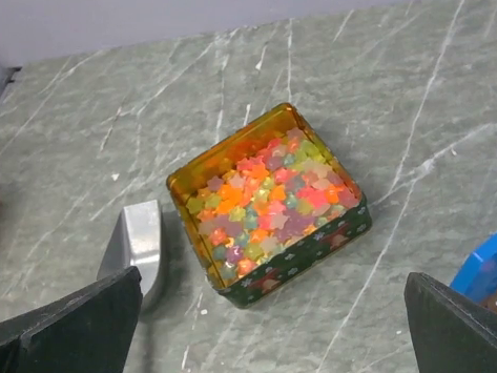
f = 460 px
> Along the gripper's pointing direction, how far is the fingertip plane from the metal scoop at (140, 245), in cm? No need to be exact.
24 centimetres from the fingertips.
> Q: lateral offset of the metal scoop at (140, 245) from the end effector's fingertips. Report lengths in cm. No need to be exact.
Best guess: 17 centimetres left.
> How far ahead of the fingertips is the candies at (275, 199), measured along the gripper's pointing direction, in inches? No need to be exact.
It's 11 inches.
